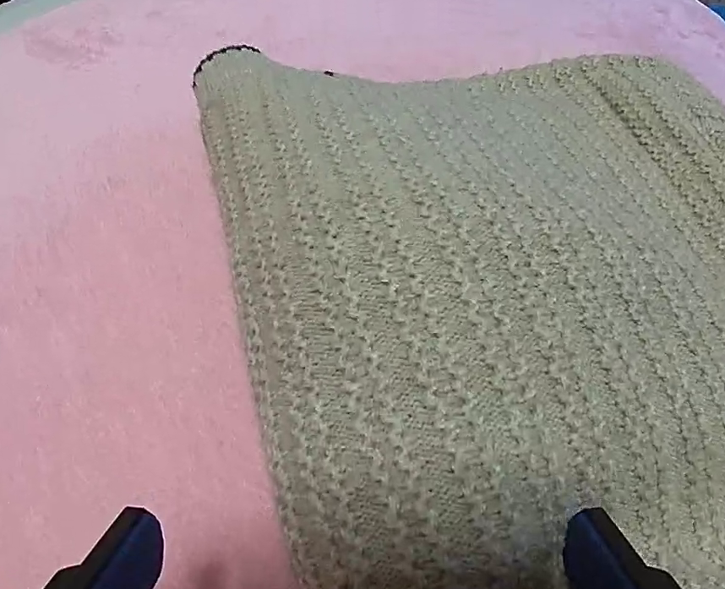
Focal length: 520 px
Ranking the pink bed at pixel (4, 323) and the beige knitted sweater at pixel (528, 323) by depth, the farther comes out as the pink bed.
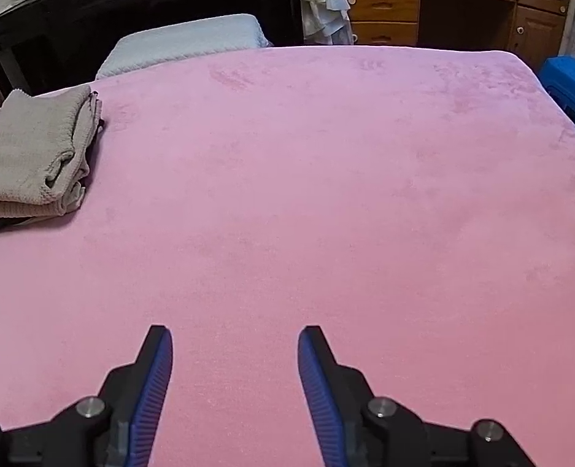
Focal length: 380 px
Ranking point (521, 22) and point (416, 259) by depth, the farther comes out as point (521, 22).
